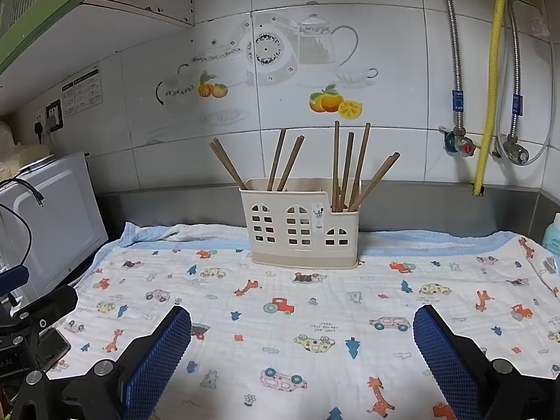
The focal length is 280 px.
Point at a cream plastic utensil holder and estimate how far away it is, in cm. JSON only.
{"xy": [294, 229], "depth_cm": 46.7}
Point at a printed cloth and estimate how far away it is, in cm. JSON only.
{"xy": [302, 399], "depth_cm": 27.2}
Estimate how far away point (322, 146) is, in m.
0.541
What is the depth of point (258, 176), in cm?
58.6
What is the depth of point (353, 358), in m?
0.317
